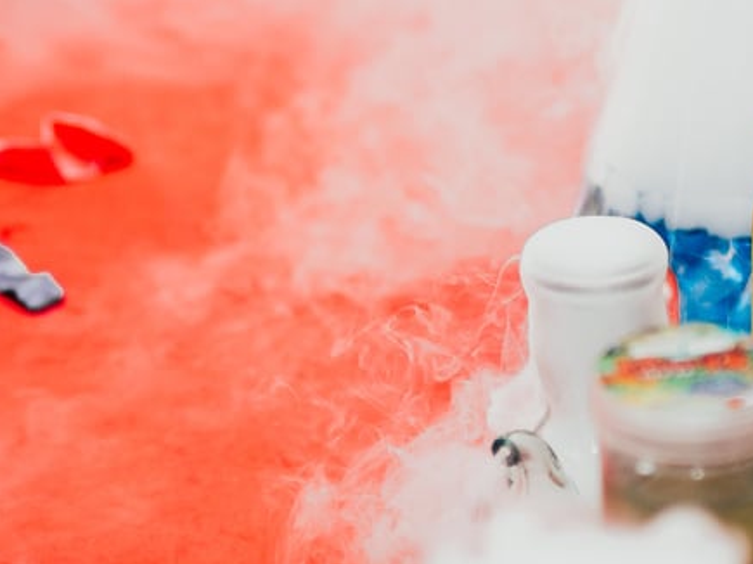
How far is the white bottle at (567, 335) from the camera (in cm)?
97.5
